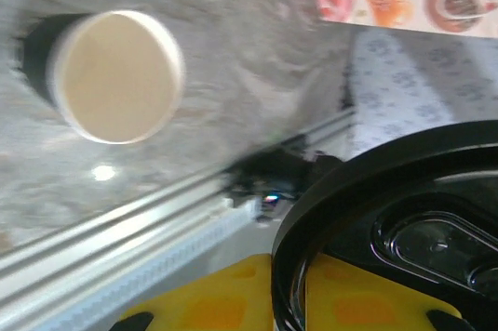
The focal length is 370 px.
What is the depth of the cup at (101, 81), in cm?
22.8
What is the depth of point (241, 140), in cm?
53.2
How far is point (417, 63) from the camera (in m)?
0.740
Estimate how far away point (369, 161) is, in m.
0.073
